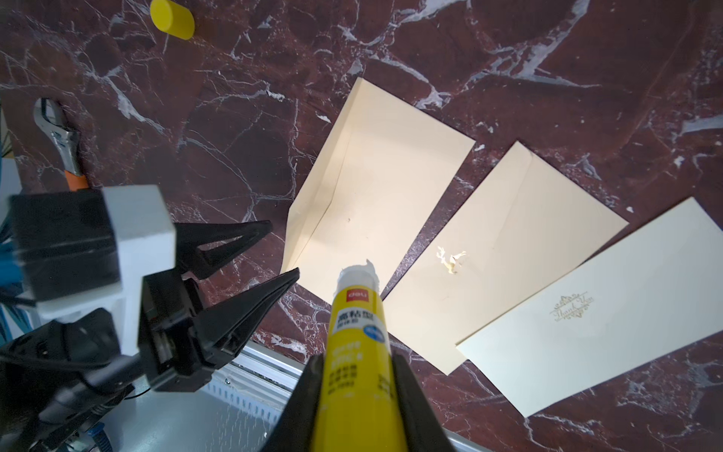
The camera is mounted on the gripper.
depth reading for the orange-handled wrench @ x=58, y=136	32.5 cm.
the yellow cap @ x=172, y=19 depth estimate	22.8 cm.
spatial distance the spot at pixel x=232, y=274 to the yellow cap @ x=172, y=19	25.6 cm.
farther of the spot at pixel x=466, y=161 and the yellow glue stick @ x=358, y=336	The spot at pixel x=466, y=161.
